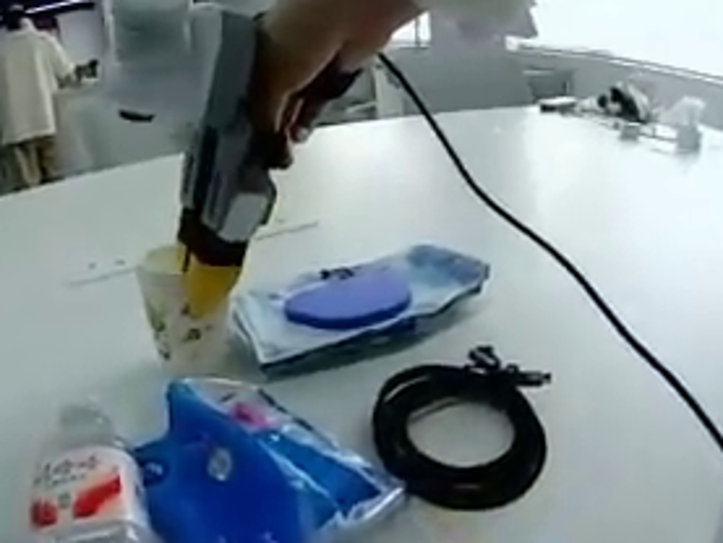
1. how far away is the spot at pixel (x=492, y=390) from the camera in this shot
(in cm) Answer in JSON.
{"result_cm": 34.0}
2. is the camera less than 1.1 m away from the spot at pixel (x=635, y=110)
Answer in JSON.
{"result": false}
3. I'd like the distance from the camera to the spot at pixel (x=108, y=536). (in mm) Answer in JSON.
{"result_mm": 177}
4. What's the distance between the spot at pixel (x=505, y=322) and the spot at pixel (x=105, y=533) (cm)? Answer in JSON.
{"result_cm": 34.0}
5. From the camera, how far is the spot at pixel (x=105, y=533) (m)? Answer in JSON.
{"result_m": 0.178}
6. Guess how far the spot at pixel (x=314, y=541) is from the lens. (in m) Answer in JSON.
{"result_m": 0.214}
